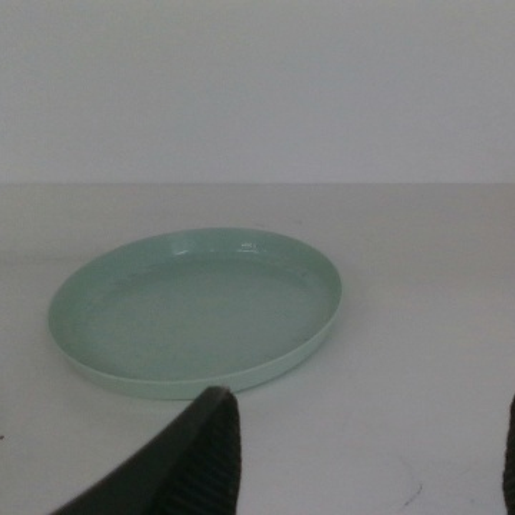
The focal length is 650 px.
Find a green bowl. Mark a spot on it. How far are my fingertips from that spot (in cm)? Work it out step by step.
Where the fingertips would meet: at (379, 428), depth ~ 11.9 cm
Green bowl: at (198, 309), depth ~ 44.7 cm
Forward = object depth - fingertip depth = 44.7 - 11.9 = 32.8 cm
Right of the fingertips ~ -10.7 cm
Down from the fingertips ~ 0.5 cm
Total distance = sqrt(forward**2 + right**2 + down**2) = sqrt(32.8**2 + (-10.7)**2 + 0.5**2) = 34.5 cm
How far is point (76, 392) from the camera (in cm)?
37.2
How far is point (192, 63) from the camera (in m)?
0.590
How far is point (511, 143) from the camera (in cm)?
62.9
